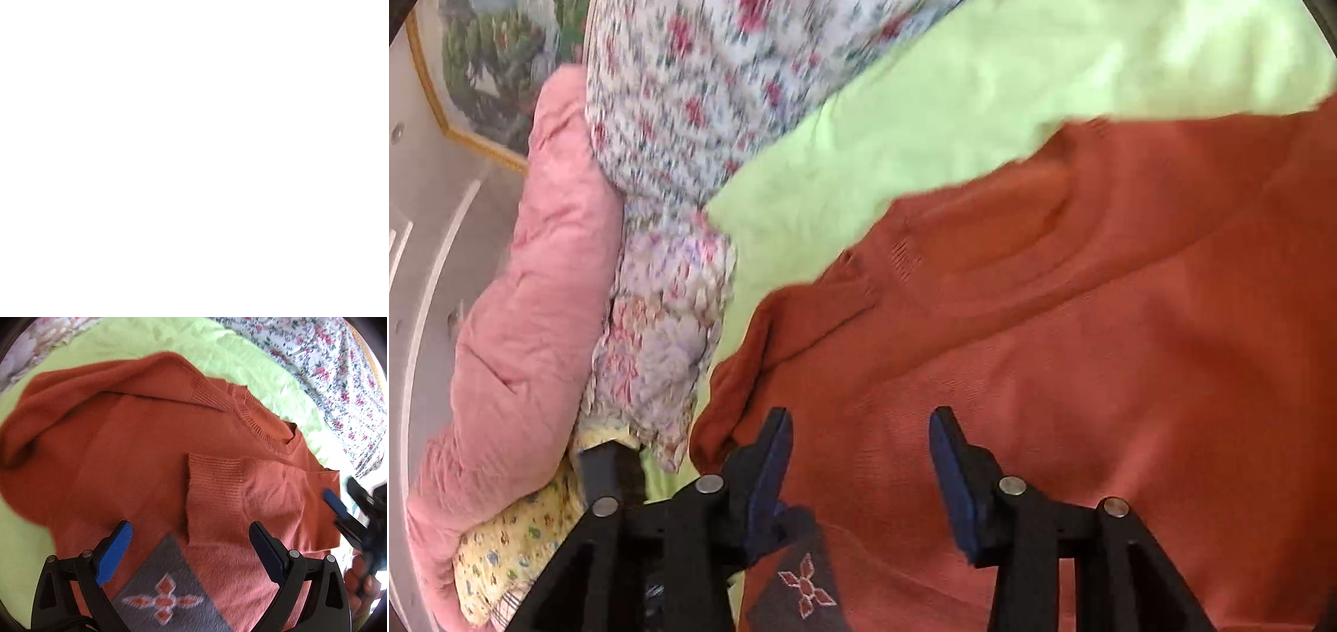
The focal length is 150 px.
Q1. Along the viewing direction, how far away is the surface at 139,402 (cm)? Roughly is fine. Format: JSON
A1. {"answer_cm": 14}

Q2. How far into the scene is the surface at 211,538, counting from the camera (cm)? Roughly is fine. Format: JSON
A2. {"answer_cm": 14}

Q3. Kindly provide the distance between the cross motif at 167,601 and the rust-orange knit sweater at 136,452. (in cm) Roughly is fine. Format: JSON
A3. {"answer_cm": 14}

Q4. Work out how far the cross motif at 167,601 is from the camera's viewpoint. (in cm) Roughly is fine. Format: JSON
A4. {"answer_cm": 10}

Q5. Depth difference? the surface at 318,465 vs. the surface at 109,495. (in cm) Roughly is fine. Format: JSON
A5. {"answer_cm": 16}

